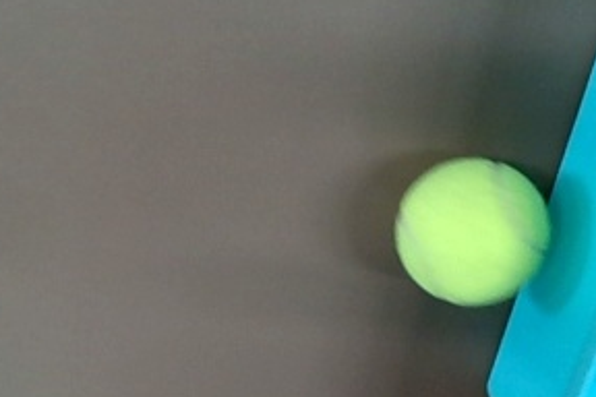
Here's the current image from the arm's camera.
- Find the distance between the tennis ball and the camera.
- About 36.1 centimetres.
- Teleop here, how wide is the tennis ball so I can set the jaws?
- About 6.9 centimetres.
